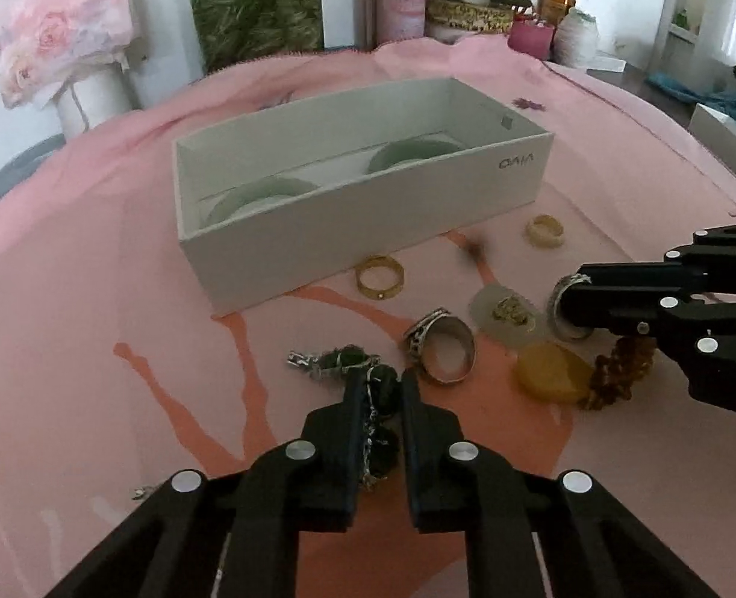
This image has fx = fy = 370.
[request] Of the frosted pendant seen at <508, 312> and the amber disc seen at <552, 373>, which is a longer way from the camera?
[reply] The frosted pendant
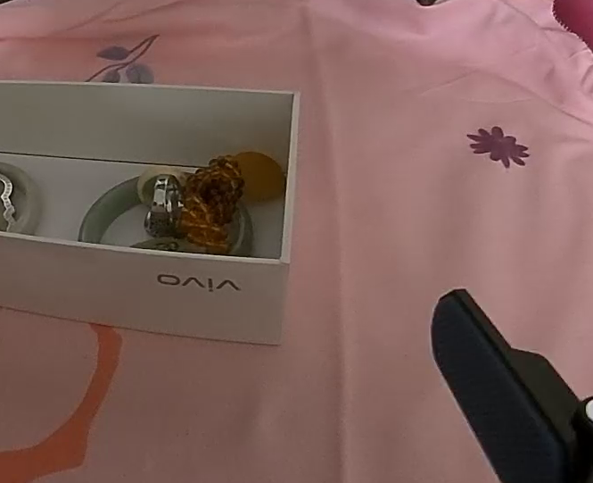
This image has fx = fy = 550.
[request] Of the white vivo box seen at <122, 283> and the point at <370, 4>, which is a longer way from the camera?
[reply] The point at <370, 4>
